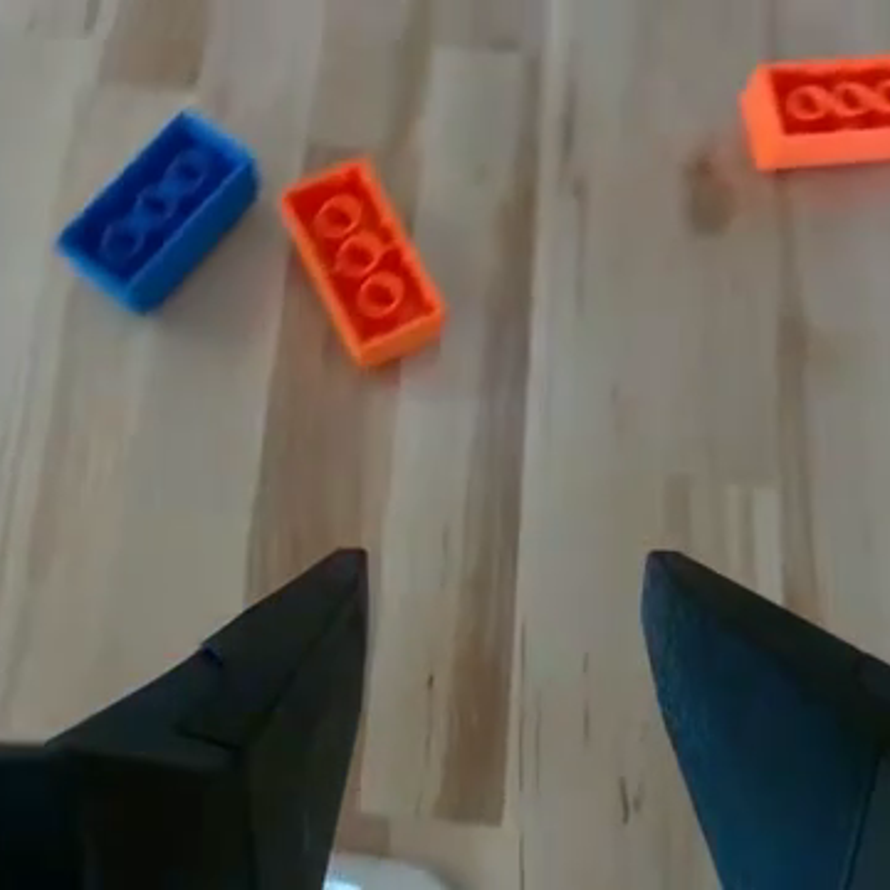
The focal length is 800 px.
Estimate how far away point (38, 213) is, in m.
0.288
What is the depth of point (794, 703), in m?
0.071
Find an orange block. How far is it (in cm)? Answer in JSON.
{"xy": [381, 300], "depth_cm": 26.8}
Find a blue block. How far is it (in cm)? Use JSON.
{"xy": [161, 213], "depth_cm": 27.1}
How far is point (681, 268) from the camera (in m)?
0.292
